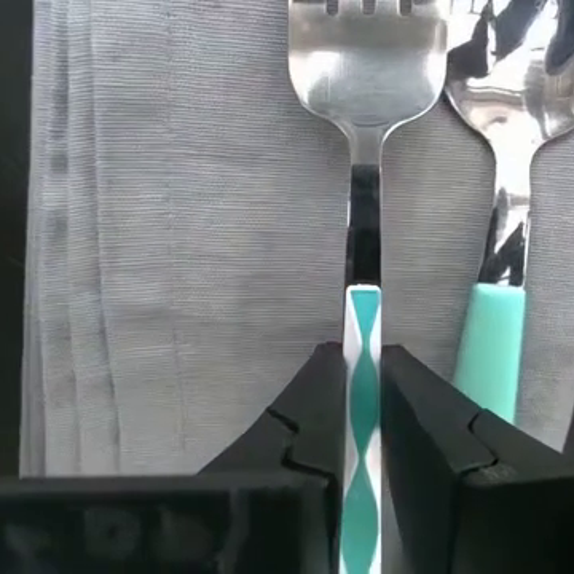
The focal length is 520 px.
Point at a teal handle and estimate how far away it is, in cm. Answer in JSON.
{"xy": [487, 380], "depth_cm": 10.5}
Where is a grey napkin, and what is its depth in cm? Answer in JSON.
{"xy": [185, 297], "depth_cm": 10.7}
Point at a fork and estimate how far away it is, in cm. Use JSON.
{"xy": [365, 56], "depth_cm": 9.2}
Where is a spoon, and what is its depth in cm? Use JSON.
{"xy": [542, 53], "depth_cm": 9.4}
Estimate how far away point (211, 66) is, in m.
0.094
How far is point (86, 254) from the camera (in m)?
0.103
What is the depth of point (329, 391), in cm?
8.2
